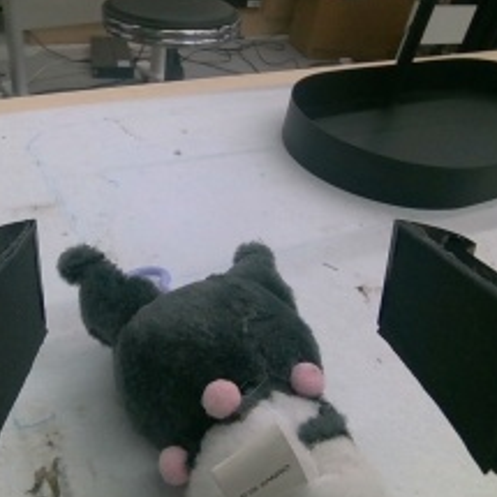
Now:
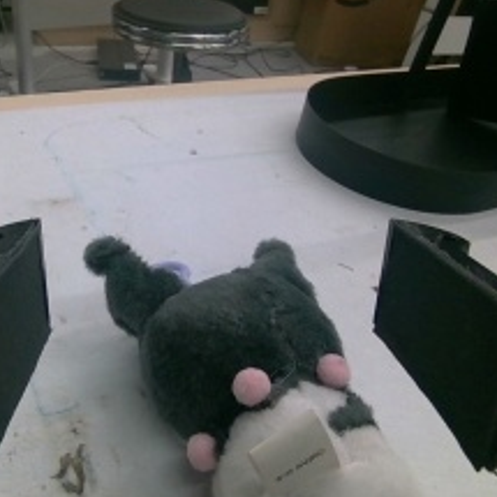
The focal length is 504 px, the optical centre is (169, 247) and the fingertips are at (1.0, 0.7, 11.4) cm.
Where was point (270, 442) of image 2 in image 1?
[235, 459]
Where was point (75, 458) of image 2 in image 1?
[50, 472]
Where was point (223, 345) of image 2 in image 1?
[193, 356]
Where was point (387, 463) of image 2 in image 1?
[358, 475]
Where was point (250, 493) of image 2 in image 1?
out of view
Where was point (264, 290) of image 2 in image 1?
[237, 297]
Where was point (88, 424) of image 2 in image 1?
[65, 436]
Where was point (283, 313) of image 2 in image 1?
[255, 321]
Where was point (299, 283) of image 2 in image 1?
[276, 288]
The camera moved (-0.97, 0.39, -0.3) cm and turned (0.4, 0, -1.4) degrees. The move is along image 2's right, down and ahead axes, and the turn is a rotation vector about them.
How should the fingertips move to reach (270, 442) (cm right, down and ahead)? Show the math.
In image 1: (235, 459)
Lens distortion: small
Corrected for the turn = (235, 459) rotated by (-0.4, 0, 1.4) degrees = (230, 465)
Shift in x = 230 - 270 = -40 px
Pixels from centre = 230 - 169 = 61 px
Depth = (focal length * move right - pixels from centre * move ahead) / shift = (504 * (-0.97) - 61 * (-0.3)) / (-40) = (-488.88 - (-18.3)) / (-40) = -470.58 / (-40) = 11.8 cm
Right of the camera = (x - centre x) * depth / focal length = (270 - 169) * 11.8 / 504 = 2.4 cm
Down from the camera = (y - centre y) * depth / focal length = (442 - 247) * 11.8 / 504 = 4.6 cm
Offset = (right, down, depth) - fingertips = (2.4, 4.6, 11.8) - (1.0, 0.7, 11.4) = (1.4, 3.9, 0.4) cm
Between the fingers? no
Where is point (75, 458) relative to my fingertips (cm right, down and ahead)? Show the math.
In image 1: (50, 472)
Lens distortion: small
Corrected for the turn = (50, 472) rotated by (-0.4, 0, 1.4) degrees = (44, 473)
Shift in x = 44 - 75 = -31 px
Pixels from centre = 44 - 169 = -125 px
Depth = (focal length * move right - pixels from centre * move ahead) / shift = (504 * (-0.97) - (-125) * (-0.3)) / (-31) = (-488.88 - 37.5) / (-31) = -526.38 / (-31) = 17.0 cm
Right of the camera = (x - centre x) * depth / focal length = (75 - 169) * 17.0 / 504 = -3.2 cm
Down from the camera = (y - centre y) * depth / focal length = (458 - 247) * 17.0 / 504 = 7.1 cm
Offset = (right, down, depth) - fingertips = (-3.2, 7.1, 17.0) - (1.0, 0.7, 11.4) = (-4.2, 6.4, 5.6) cm
Between the fingers? no
